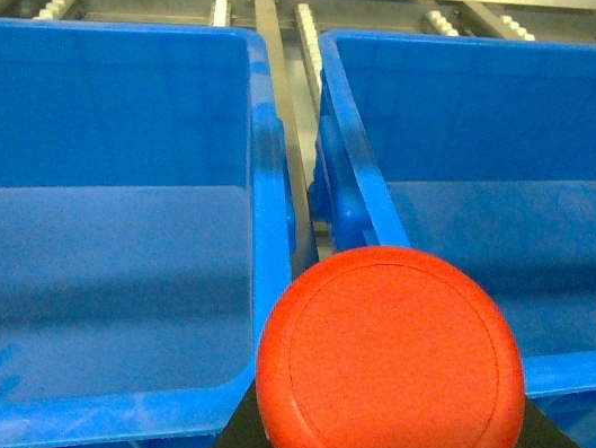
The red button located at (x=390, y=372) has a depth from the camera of 2.4 inches.
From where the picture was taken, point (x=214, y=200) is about 17.7 inches away.
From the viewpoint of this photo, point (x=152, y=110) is 15.8 inches away.
